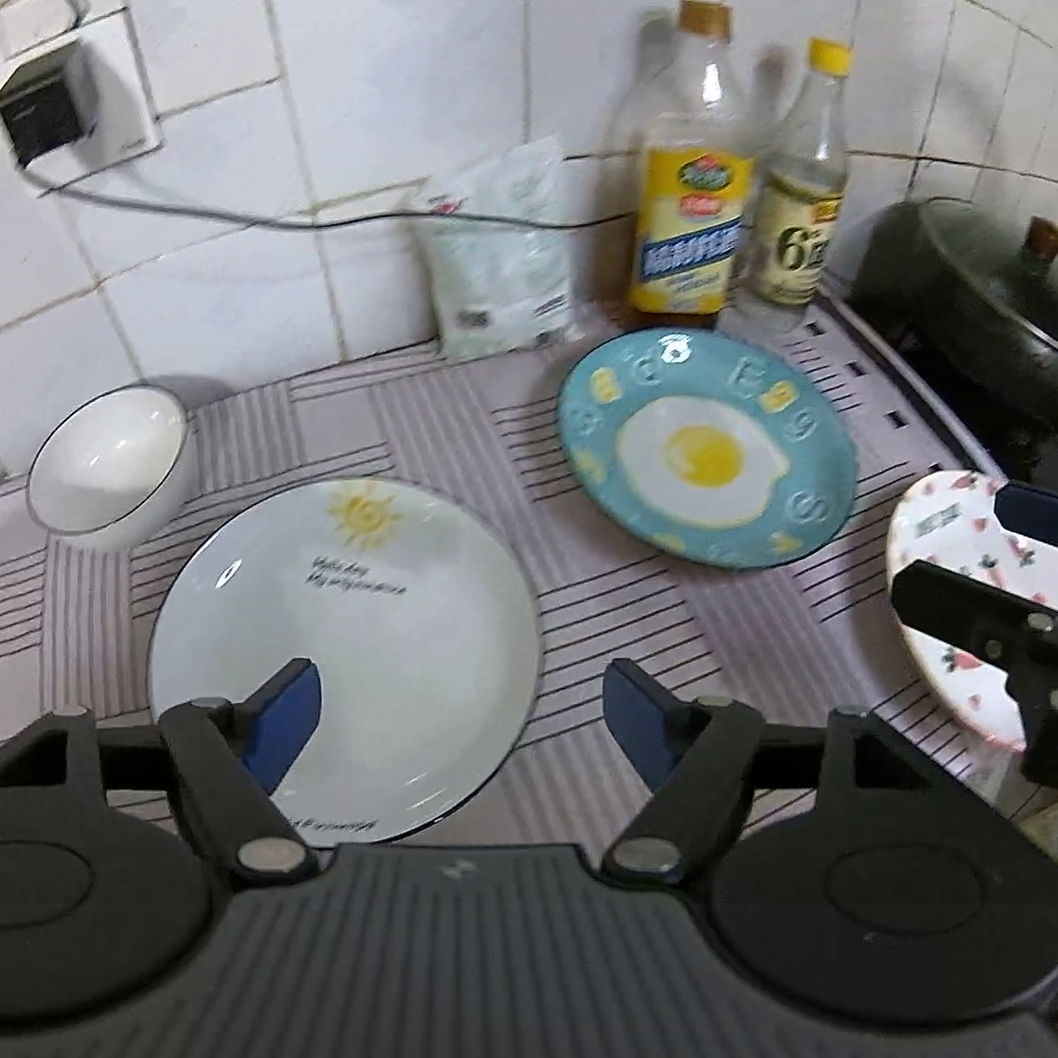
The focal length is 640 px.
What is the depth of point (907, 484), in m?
0.373
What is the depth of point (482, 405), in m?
0.429
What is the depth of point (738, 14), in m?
0.312
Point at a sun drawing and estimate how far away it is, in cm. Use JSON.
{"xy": [363, 516], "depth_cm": 35.9}
